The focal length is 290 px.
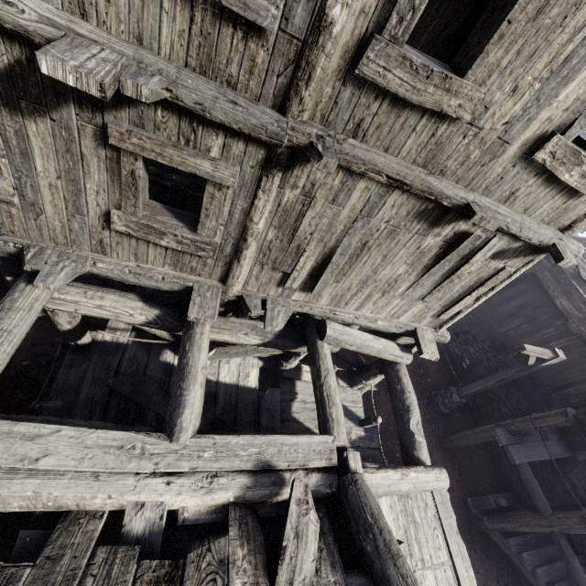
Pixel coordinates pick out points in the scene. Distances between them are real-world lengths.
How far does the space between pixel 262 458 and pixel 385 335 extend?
4.06m

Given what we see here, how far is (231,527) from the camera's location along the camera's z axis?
120 inches

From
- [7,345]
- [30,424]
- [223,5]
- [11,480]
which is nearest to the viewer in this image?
[223,5]

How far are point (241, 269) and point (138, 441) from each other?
8.43ft

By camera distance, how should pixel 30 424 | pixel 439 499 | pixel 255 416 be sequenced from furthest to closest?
1. pixel 255 416
2. pixel 439 499
3. pixel 30 424

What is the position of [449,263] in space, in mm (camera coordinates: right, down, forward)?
(2508, -478, 4707)

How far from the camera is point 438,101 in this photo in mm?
2936

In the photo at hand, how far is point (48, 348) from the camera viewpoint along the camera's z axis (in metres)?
7.98

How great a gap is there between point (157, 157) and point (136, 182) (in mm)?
489

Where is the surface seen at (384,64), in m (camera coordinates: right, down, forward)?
(0.84, -2.10, 2.69)

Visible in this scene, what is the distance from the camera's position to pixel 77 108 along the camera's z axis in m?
2.90

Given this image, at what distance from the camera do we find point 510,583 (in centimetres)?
884

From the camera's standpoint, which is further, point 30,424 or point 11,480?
point 30,424

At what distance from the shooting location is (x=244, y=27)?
253 centimetres

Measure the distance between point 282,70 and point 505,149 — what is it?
2689 mm

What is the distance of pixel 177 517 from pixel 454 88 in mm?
5285

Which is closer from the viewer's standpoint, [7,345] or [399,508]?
[7,345]

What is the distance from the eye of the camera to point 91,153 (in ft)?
10.6

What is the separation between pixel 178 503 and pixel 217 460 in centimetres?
55

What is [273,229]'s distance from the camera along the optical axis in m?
4.09

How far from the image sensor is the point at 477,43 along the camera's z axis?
275 centimetres

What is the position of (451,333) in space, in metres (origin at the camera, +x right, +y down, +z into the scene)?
(7.31, 1.88, 13.48)

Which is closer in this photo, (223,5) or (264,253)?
(223,5)
